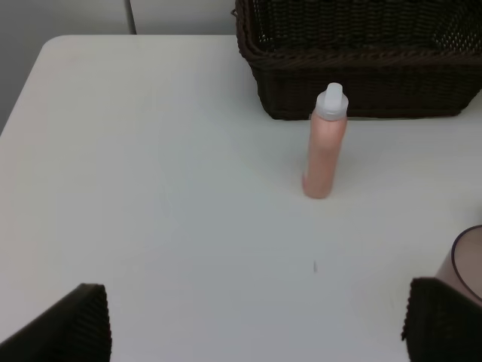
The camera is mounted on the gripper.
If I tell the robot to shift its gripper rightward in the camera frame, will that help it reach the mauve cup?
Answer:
Yes
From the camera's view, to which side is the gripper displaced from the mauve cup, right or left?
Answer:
Left
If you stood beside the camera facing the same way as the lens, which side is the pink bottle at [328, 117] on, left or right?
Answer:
Right
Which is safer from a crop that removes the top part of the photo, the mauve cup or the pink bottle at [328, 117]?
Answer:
The mauve cup
